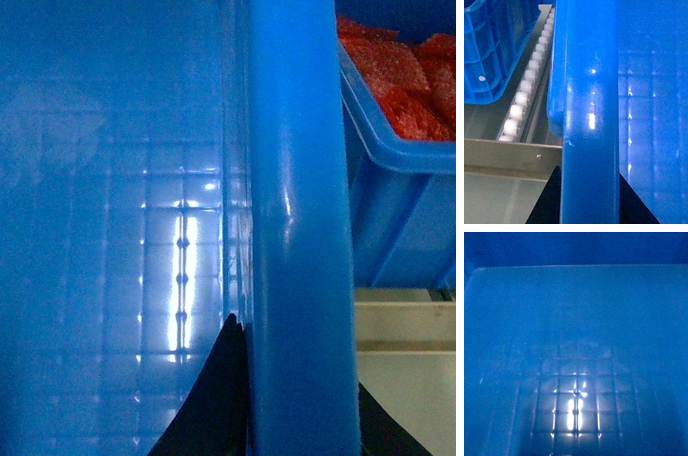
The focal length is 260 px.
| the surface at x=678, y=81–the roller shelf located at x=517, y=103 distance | 31.3cm |
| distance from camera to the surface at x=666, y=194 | 21.7cm |
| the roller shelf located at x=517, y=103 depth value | 47.3cm |
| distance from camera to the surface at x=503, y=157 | 37.7cm |
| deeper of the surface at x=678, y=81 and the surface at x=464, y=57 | The surface at x=464, y=57 |
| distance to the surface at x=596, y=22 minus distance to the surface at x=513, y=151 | -29.0cm |
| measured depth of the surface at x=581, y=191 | 6.6cm |
